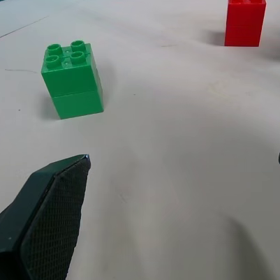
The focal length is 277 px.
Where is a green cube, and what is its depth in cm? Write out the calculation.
Position in the image: (72, 78)
Edges: (65, 47), (77, 116)
Span in the image = √((77 − 65)² + (116 − 47)²) = 70 px
Real span ≈ 4.7 cm
Distance = focal length × real span ÷ span in the image = 277 × 4.7 ÷ 70 = 18.6 cm
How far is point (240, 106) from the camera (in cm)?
19.0
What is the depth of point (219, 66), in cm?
23.0
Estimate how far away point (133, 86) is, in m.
0.218
